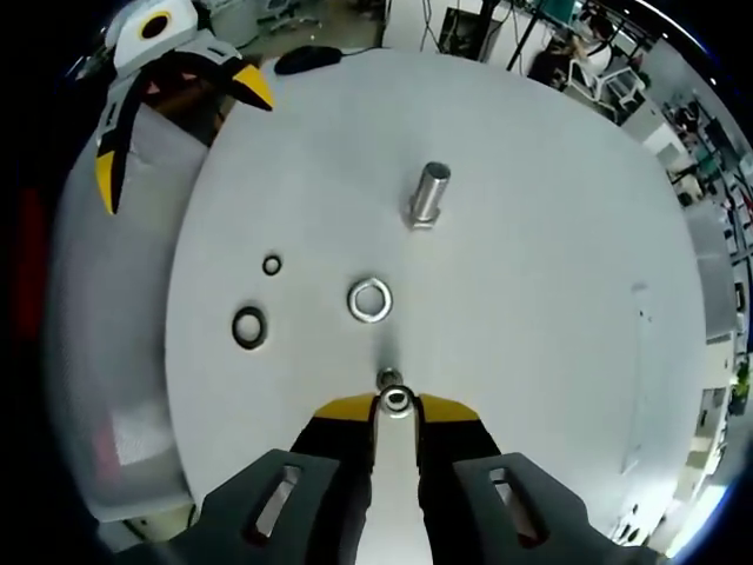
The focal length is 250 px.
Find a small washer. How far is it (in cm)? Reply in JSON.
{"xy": [372, 283], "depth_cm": 19.5}
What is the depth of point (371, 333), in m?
0.189
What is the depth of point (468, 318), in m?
0.196
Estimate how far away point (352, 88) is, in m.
0.256
